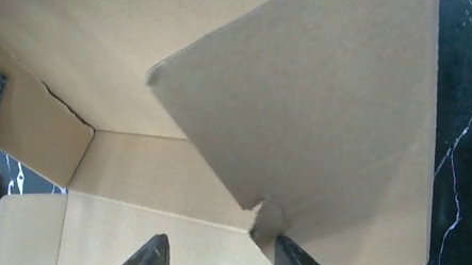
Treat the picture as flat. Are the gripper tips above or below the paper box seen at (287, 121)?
Below.

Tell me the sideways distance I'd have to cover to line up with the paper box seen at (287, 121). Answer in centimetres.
2.1 centimetres right.

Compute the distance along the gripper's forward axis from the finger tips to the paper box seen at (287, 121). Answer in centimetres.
Roughly 1.7 centimetres.

